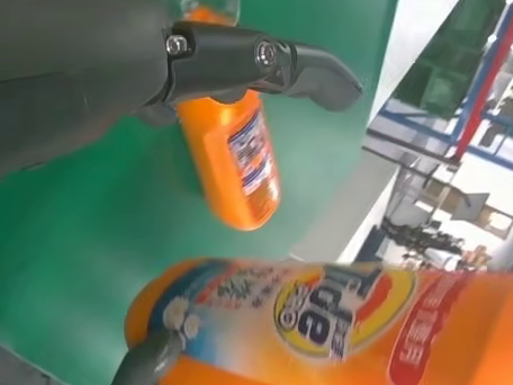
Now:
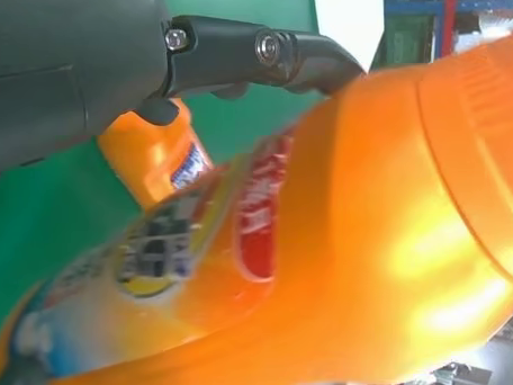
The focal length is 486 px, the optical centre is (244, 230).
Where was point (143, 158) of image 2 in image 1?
[211, 119]
